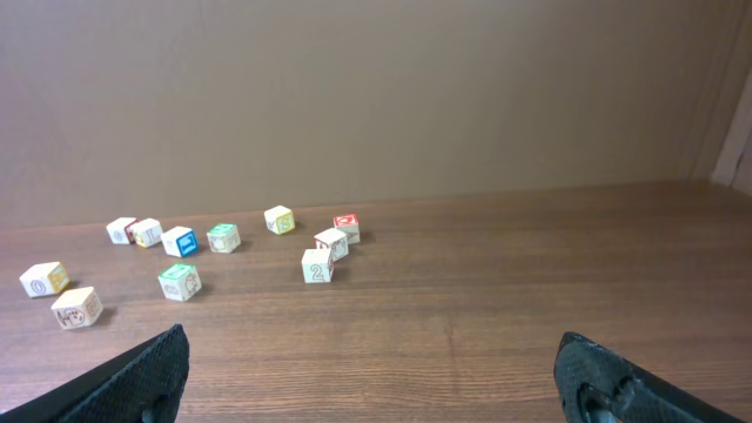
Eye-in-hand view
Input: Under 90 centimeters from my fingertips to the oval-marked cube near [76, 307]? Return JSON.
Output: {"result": true}
